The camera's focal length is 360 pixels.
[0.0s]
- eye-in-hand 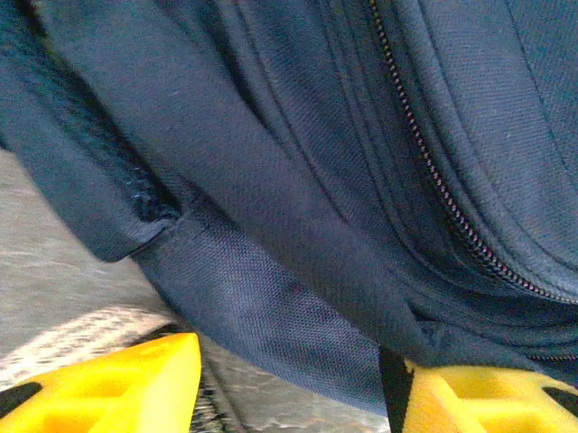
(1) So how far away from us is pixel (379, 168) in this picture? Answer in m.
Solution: 0.090
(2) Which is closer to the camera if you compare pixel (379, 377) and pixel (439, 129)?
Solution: pixel (439, 129)
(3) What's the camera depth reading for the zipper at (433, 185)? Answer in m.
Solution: 0.085
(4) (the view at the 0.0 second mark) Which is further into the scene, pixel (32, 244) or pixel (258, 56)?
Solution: pixel (32, 244)
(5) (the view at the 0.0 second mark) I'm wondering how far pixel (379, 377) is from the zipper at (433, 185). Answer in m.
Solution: 0.056
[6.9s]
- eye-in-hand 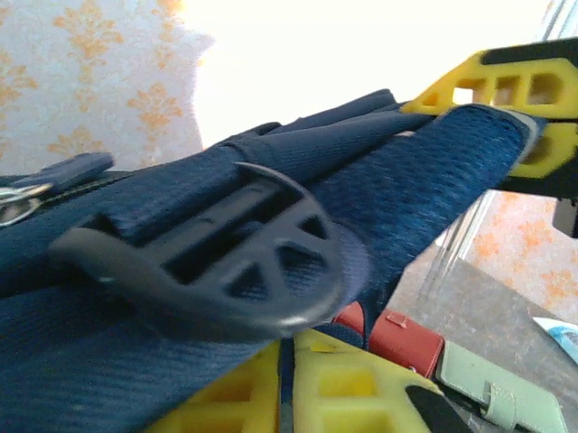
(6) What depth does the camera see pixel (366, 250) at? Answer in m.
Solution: 0.065
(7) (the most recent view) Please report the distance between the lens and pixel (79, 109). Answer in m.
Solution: 0.376
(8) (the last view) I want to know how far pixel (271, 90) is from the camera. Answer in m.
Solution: 0.464
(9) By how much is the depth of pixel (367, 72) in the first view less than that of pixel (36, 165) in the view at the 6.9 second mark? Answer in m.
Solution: 0.293
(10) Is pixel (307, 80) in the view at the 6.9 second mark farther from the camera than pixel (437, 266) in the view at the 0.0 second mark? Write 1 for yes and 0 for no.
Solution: 1
